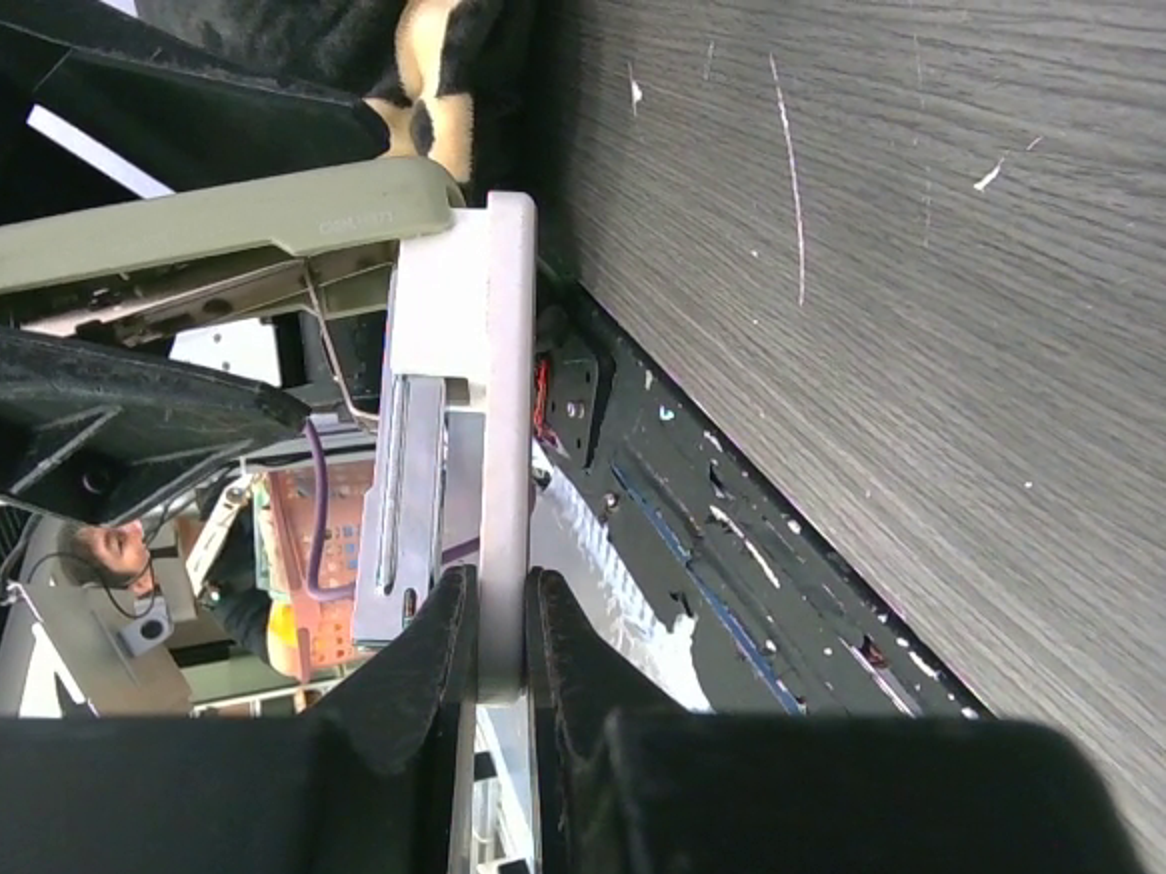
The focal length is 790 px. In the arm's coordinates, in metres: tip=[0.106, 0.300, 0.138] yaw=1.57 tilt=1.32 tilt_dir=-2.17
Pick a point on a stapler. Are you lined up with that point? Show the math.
Stapler: pixel (227, 221)
Where the gripper would land if it went straight down: (503, 583)
Gap right in the image: about -0.041 m
Gap up in the image: about 0.066 m
Image right, in the arm's axes = (cos(yaw), sin(yaw)) = (cos(1.57), sin(1.57)) = (0.001, 1.000)
Image up, in the arm's axes = (-sin(yaw), cos(yaw)) = (-1.000, 0.001)
Move = gap right * image right + gap up * image up = -0.041 * (0.001, 1.000) + 0.066 * (-1.000, 0.001) = (-0.066, -0.041) m
Target = tip + move = (0.106, 0.300) + (-0.066, -0.041) = (0.040, 0.259) m
Length of the move = sqrt((-0.066)^2 + (-0.041)^2) = 0.078 m
Lined up (within 0.02 m)? 0.078 >= 0.02, so no
